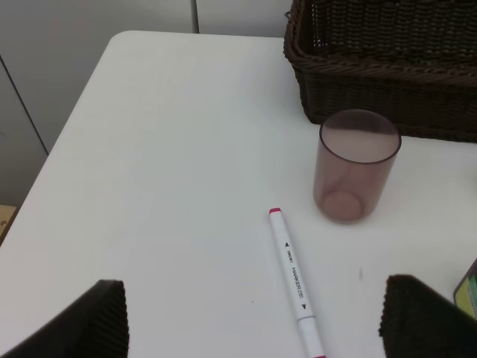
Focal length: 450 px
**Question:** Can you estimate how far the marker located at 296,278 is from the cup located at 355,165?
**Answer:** 4.0 in

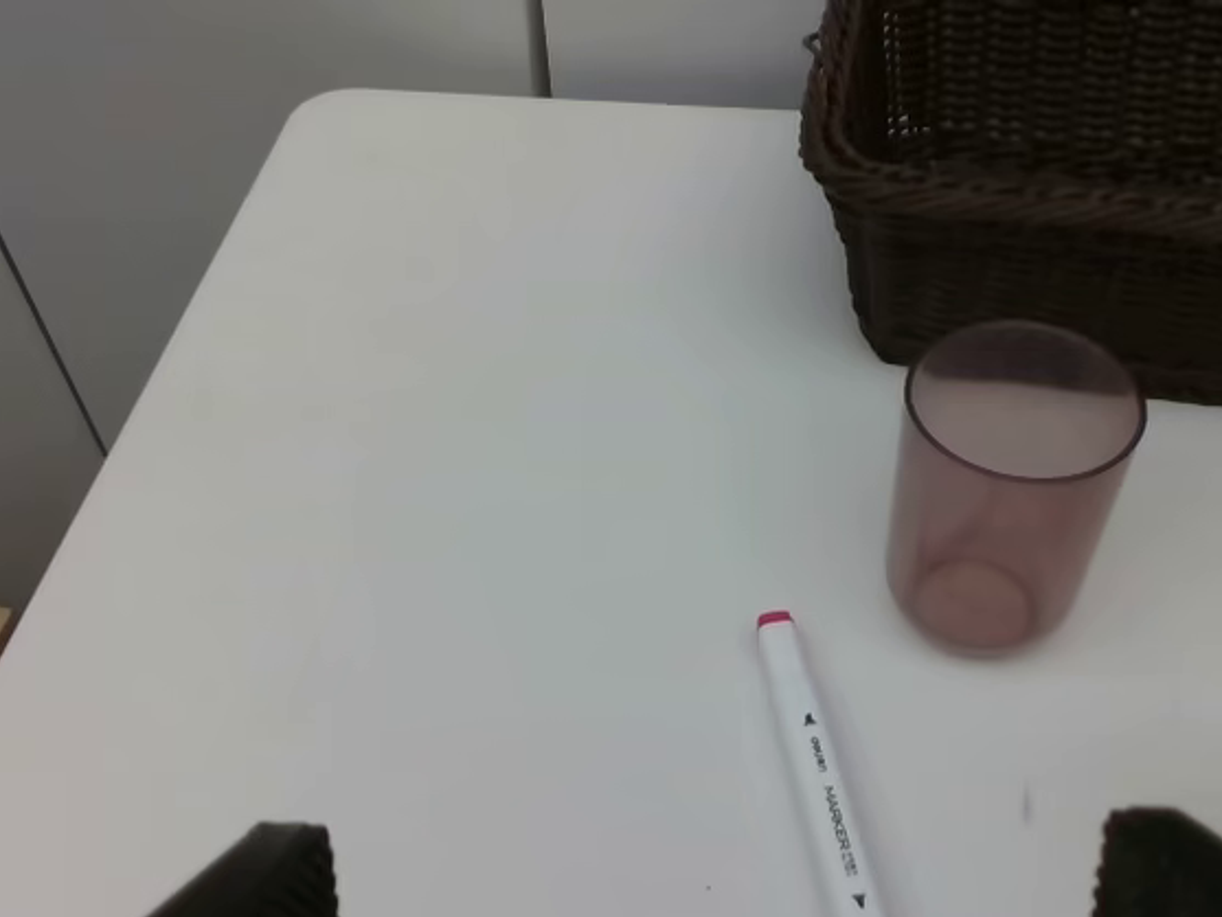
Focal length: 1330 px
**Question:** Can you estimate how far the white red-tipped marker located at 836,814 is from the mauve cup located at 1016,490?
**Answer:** 3.9 in

